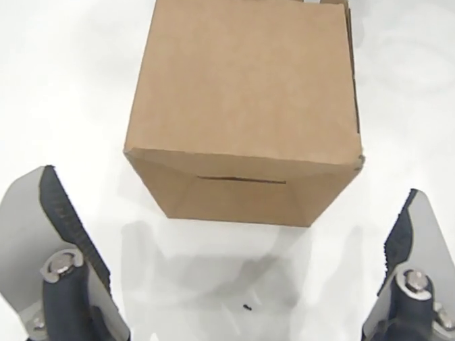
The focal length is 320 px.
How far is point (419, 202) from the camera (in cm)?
10.8
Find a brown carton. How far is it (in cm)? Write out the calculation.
Location: (244, 126)
Edges: (137, 87), (356, 102)
Apparent span = √((356 - 137)² + (102 - 87)²) = 220 px
True span ≈ 8.1 cm
Distance from the camera = focal length · true span / apparent span = 320 · 8.1 / 220 = 11.8 cm
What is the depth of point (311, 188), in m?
0.130
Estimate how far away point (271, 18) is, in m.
0.133
